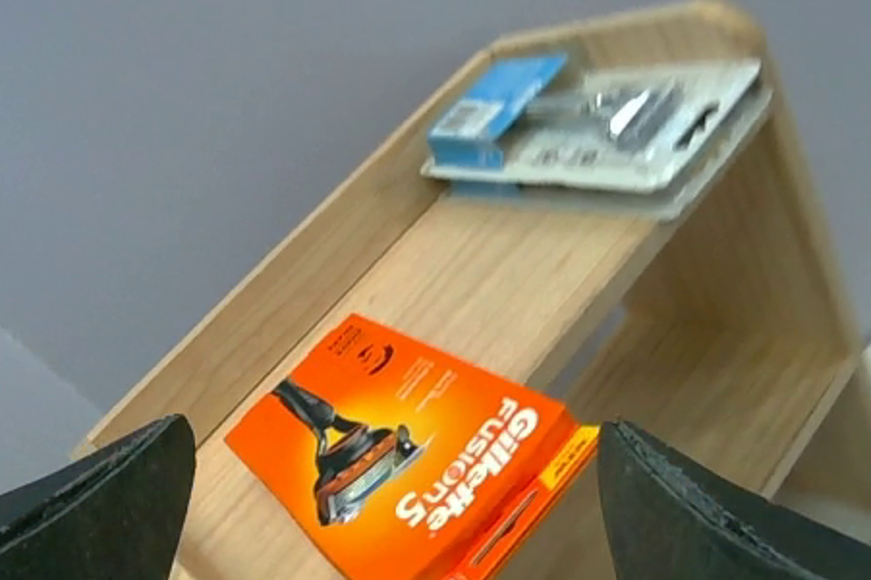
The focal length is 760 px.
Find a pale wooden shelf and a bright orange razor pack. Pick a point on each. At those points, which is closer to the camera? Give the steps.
Pale wooden shelf: pixel (505, 269), depth ≈ 42.2 cm
Bright orange razor pack: pixel (412, 476), depth ≈ 30.1 cm
Depths: 30.1 < 42.2
Closer: bright orange razor pack
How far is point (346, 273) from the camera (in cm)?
50.1
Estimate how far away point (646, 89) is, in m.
0.429
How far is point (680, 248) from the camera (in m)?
0.555
